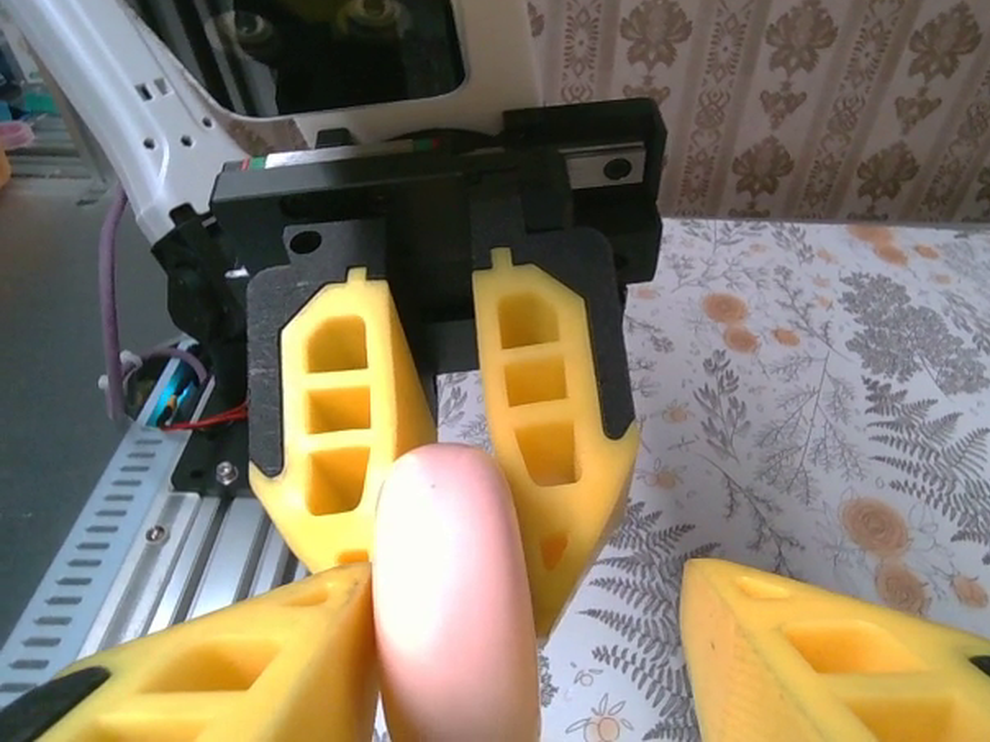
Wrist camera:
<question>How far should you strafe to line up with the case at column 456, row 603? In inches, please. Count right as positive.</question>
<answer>-0.4</answer>
